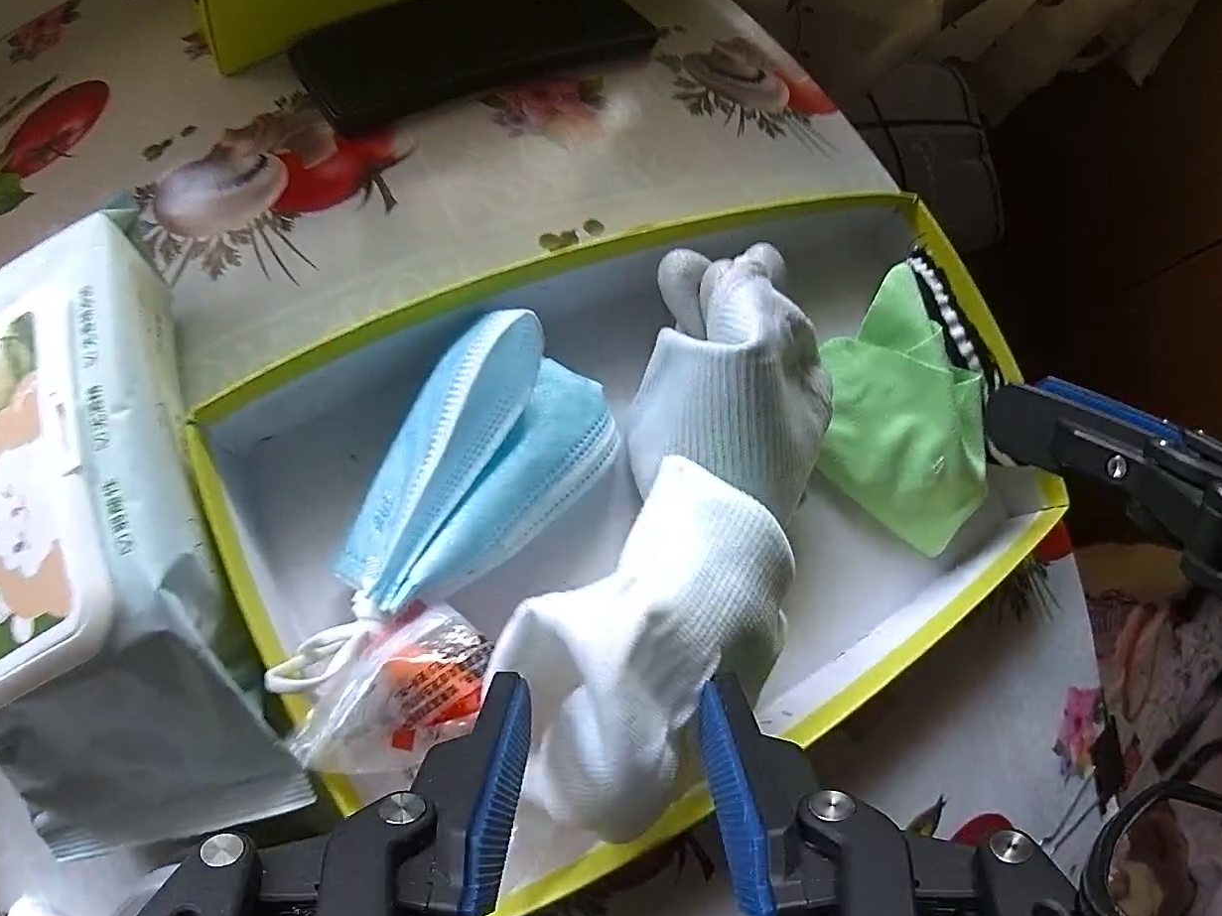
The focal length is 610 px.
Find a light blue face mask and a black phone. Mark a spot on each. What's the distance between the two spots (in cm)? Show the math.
Light blue face mask: at (505, 437), depth ≈ 15.6 cm
Black phone: at (384, 65), depth ≈ 18.3 cm
Gap across the image ≈ 18.1 cm
Depth gap = 18.3 - 15.6 = 2.7 cm
Distance = √(gap across the image² + depth gap²) = √(18.1² + 2.7²) = 18.3 cm
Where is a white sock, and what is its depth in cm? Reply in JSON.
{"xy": [615, 656], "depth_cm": 11.3}
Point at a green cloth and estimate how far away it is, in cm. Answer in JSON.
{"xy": [902, 446], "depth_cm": 19.2}
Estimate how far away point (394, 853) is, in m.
0.069
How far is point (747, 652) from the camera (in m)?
0.129
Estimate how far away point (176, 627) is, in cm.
10.1
